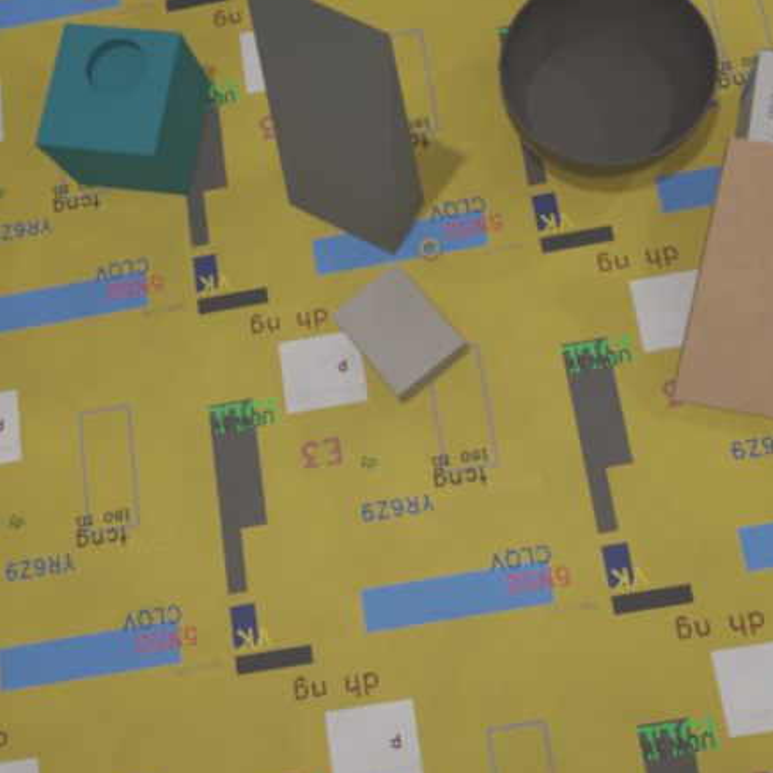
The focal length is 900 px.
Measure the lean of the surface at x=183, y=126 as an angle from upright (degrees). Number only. 0
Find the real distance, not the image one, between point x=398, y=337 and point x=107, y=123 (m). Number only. 0.174
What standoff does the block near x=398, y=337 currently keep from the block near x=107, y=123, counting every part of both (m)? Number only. 0.110
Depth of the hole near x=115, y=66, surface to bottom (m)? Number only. 0.007
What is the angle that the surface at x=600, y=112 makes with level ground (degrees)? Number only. 0
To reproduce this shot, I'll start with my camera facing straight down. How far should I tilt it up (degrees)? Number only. 13
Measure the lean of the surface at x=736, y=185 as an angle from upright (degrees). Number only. 65
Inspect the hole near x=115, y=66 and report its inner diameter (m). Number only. 0.030
